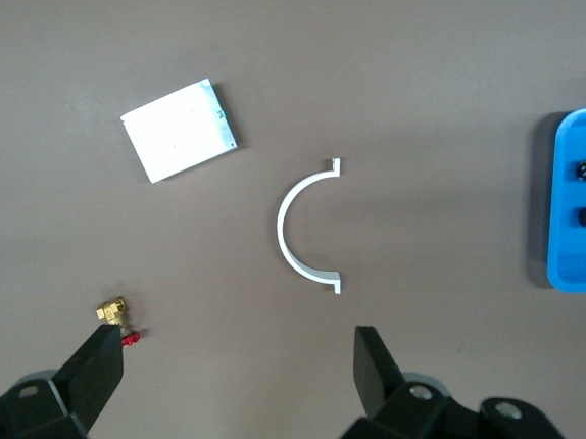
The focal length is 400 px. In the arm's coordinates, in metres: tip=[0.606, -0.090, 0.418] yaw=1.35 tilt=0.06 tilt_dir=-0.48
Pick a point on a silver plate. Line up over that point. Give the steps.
Silver plate: pixel (180, 130)
Spot straight below the gripper: (260, 199)
Offset right in the image: about -0.105 m
Offset up in the image: about 0.102 m
Image right, in the arm's axes = (cos(yaw), sin(yaw)) = (cos(1.35), sin(1.35)) = (0.219, 0.976)
Image up, in the arm's axes = (-sin(yaw), cos(yaw)) = (-0.976, 0.219)
Move = offset right * image right + offset up * image up = -0.105 * (0.219, 0.976) + 0.102 * (-0.976, 0.219) = (-0.123, -0.080) m
Goal = tip + move = (0.606, -0.090) + (-0.123, -0.080) = (0.483, -0.170) m
Distance to move = sqrt((-0.123)^2 + (-0.080)^2) = 0.147 m
Lined up before the move (within 0.02 m)? 0.147 >= 0.02, so no
